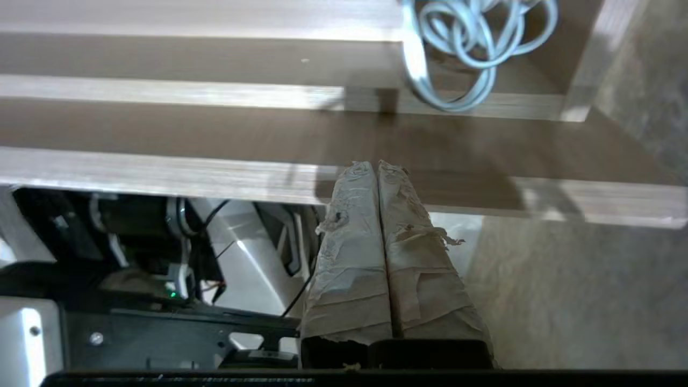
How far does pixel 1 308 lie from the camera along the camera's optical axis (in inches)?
13.43

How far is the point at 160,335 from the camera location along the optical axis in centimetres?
35.4

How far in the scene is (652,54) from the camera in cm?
30.6

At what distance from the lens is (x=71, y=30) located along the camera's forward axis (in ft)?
1.142

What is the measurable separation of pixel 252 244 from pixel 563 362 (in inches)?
19.48

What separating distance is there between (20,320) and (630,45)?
666 millimetres

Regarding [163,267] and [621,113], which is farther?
[163,267]

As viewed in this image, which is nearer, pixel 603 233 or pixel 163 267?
pixel 603 233

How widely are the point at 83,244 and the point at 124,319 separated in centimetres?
40.6

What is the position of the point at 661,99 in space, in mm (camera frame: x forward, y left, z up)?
(293, -268, 80)

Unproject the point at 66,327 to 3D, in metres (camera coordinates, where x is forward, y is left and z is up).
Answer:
(0.363, 0.297, -0.141)

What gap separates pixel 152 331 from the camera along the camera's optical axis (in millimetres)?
354

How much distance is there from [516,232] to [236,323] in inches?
19.41

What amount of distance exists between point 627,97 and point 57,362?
647 millimetres

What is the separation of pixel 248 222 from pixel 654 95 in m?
0.550

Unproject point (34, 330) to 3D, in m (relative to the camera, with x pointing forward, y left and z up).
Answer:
(0.357, 0.326, -0.142)

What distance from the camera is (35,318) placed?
351 mm

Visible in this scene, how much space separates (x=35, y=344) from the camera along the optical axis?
14.02 inches

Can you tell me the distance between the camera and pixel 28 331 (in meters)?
0.352

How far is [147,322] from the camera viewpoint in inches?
13.90
